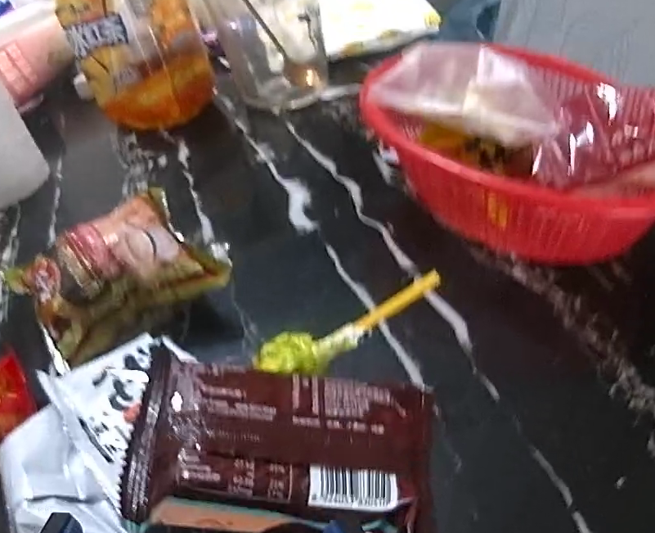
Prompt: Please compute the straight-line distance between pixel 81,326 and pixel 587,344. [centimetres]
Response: 21.4 centimetres.

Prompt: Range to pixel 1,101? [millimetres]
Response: 309 millimetres.

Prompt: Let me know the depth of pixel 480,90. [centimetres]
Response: 22.2 centimetres.

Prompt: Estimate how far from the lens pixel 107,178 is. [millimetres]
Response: 340 millimetres.

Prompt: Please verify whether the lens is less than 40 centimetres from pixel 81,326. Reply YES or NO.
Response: YES.

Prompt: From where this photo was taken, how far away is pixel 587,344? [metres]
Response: 0.197 metres.

